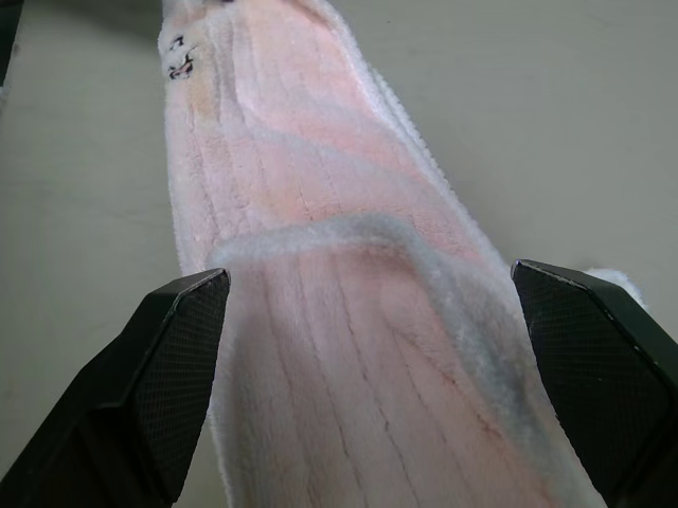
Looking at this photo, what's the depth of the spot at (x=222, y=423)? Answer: 9.7 cm.
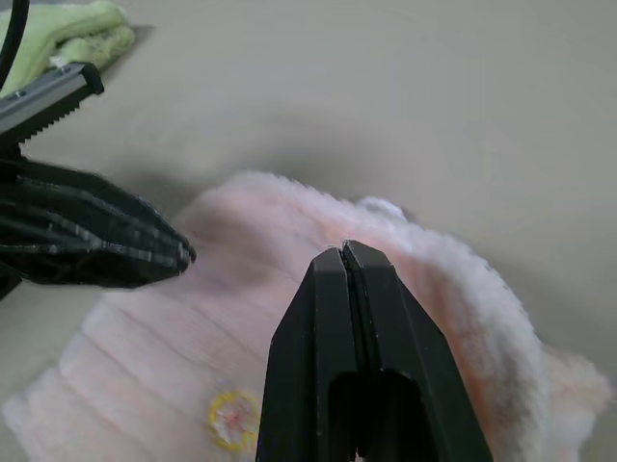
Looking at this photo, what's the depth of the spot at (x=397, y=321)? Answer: 6.4 cm.
